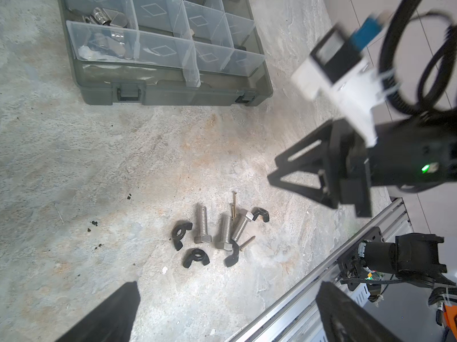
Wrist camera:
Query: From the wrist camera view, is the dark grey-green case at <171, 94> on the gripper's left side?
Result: Yes
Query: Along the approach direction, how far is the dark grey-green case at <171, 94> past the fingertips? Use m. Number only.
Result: 0.230
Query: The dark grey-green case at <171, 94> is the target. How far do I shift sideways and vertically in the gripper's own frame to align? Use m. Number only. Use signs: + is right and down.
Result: -0.076, -0.071
